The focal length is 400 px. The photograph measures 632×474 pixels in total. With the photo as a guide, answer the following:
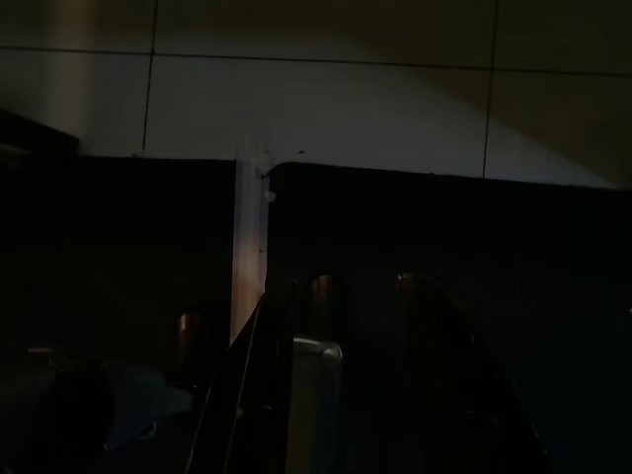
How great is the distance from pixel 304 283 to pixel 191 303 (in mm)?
202

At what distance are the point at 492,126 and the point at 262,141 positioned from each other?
0.39 metres

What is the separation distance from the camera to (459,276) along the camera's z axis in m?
0.66

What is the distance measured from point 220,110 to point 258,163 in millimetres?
118

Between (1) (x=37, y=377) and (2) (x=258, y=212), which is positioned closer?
(1) (x=37, y=377)

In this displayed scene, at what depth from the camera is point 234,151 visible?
69.7 centimetres

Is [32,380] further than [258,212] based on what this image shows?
No

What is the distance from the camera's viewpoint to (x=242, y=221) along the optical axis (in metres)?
0.69

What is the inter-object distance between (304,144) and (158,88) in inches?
11.32

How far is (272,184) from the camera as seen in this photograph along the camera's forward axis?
2.259 feet

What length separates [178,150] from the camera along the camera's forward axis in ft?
2.32

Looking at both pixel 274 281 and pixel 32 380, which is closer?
pixel 32 380

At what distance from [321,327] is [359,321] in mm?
66

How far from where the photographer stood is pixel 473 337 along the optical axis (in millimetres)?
79

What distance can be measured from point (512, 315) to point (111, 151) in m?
0.75

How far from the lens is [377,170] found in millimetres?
675

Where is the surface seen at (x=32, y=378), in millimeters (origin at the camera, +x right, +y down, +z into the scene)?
(-237, 124, 331)

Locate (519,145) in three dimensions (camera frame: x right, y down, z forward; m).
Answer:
(0.340, -0.142, 0.660)

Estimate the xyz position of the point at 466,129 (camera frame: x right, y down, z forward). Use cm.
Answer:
(25.3, -17.0, 66.8)

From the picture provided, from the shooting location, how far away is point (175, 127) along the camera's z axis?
2.329 ft

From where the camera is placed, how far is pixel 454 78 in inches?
26.55
